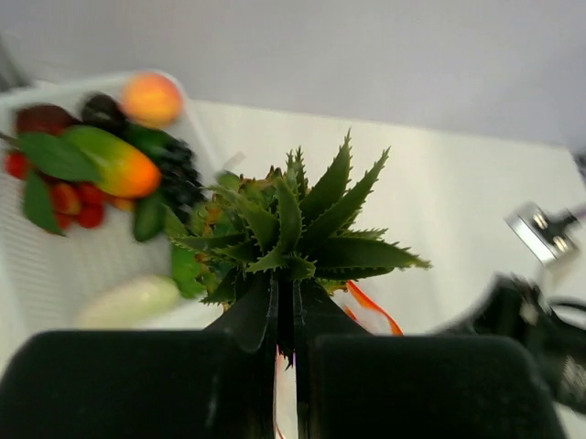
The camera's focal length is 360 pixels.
More than 20 inches between the camera and the spot at pixel (500, 281)? Return a boolean.
false
Along the viewing direction, how far away is the spot at pixel (512, 285)? No need to be exact. Reply in plain English.
Seen from the camera, the spot at pixel (512, 285) lies at a depth of 10 inches.
Distance from the spot at pixel (150, 95) to the spot at pixel (157, 202)? No need to be exact. Reply in plain English.
The vector from the spot at pixel (157, 202) to the spot at pixel (150, 95) has a length of 5 inches.
If I drew a straight line from the spot at pixel (512, 285) to the spot at pixel (332, 204), how long would it be? No need to be exact. Reply in plain English.
In the real scene, the spot at pixel (512, 285) and the spot at pixel (332, 204) are separated by 7 inches, point to point.
the spot at pixel (157, 202) or the spot at pixel (332, 204) nearer to camera
Reply in plain English.
Of the spot at pixel (157, 202) and the spot at pixel (332, 204), the lower depth value goes to the spot at pixel (332, 204).
Based on this photo, what's the distance between the spot at pixel (80, 14) and the spot at pixel (126, 201)? No need to be exact. Reply in plain English.
A straight line from the spot at pixel (80, 14) to the spot at pixel (126, 201) would be 10 inches long.
